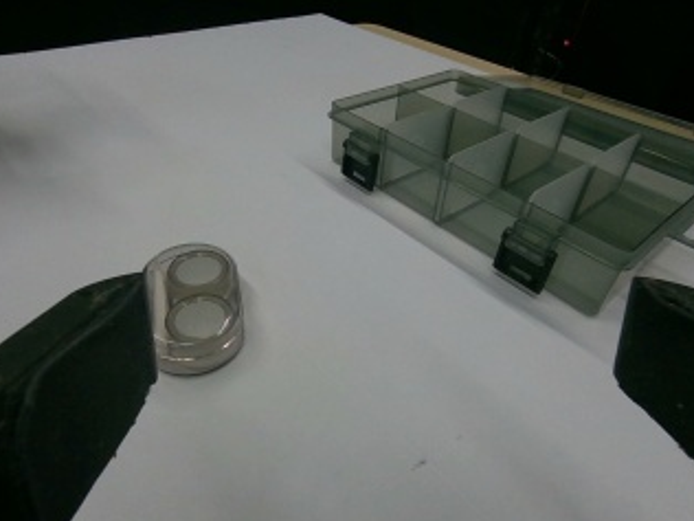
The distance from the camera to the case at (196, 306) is 19.2 centimeters.
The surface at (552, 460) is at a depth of 16.9 centimeters.
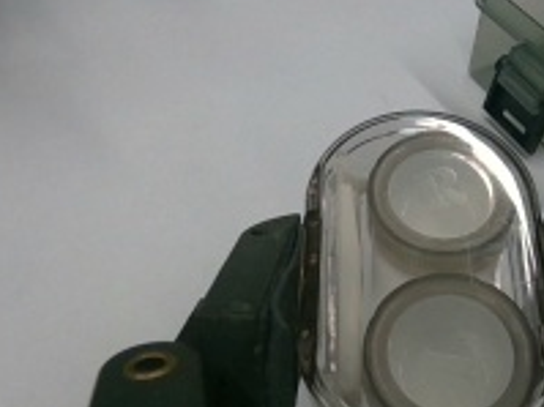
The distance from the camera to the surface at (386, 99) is 22.6 centimeters.
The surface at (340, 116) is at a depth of 22.2 centimeters.
